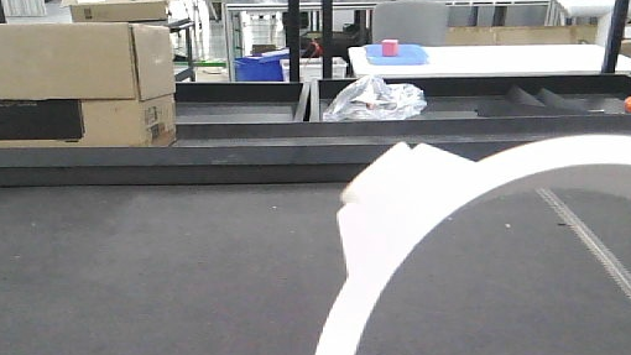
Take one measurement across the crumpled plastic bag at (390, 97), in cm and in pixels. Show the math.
True size ≈ 27.8 cm
Edges: (333, 99), (424, 97)
Size in the image = √((424 - 333)² + (99 - 97)²) = 91 px
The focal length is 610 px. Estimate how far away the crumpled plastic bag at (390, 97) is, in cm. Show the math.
Depth = focal length · true size / size in the image = 610 · 27.8 / 91 = 186.4 cm
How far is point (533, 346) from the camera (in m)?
0.700
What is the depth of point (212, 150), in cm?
111.5
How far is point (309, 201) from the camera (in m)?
1.083
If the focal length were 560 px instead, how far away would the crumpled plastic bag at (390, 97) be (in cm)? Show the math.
Depth = focal length · true size / size in the image = 560 · 27.8 / 91 = 171.1 cm
